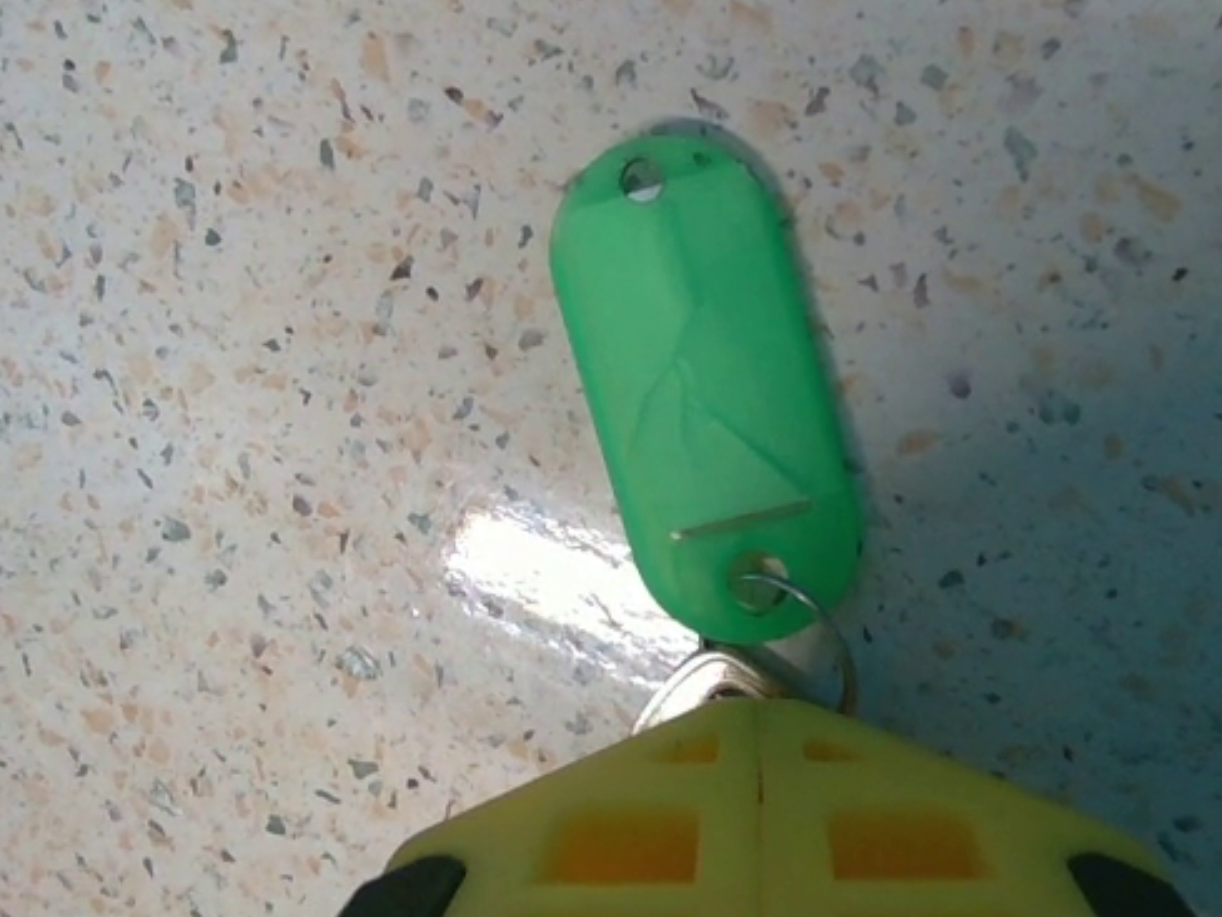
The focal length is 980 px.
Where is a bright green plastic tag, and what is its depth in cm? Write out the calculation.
Location: (679, 291)
Endpoints: (636, 139), (778, 638)
Span in pixels = √((778 − 636)² + (638 − 139)²) = 519 px
Actual span ≈ 4.9 cm
Distance = focal length × actual span ÷ span in pixels = 980 × 4.9 ÷ 519 = 9.3 cm
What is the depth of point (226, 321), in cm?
11.3
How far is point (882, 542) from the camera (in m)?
0.09
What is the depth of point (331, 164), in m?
0.10
